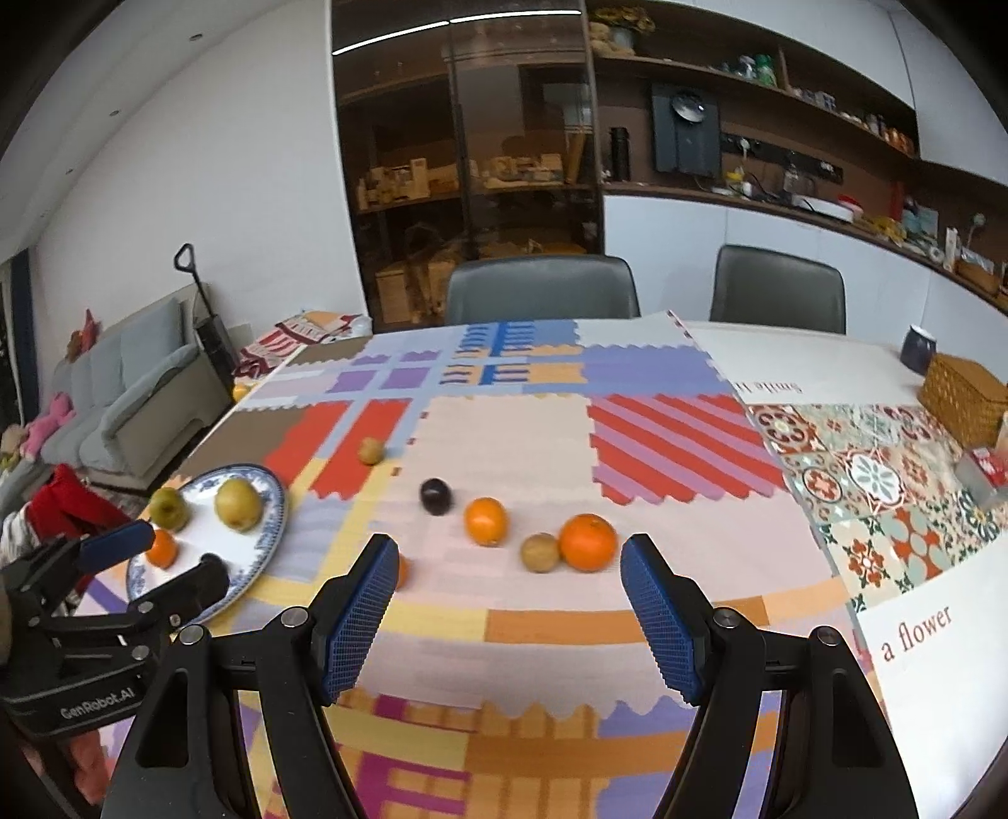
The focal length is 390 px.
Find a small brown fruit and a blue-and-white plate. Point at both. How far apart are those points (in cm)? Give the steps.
Small brown fruit: pixel (540, 550), depth ≈ 25.1 cm
Blue-and-white plate: pixel (246, 552), depth ≈ 27.4 cm
Difference across the image ≈ 25.5 cm
Depth difference = 27.4 - 25.1 = 2.3 cm
Total distance = √(difference across the image² + depth difference²) = √(25.5² + 2.3²) = 25.6 cm
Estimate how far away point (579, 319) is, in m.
0.70
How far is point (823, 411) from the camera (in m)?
0.39
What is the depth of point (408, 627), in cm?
23.0
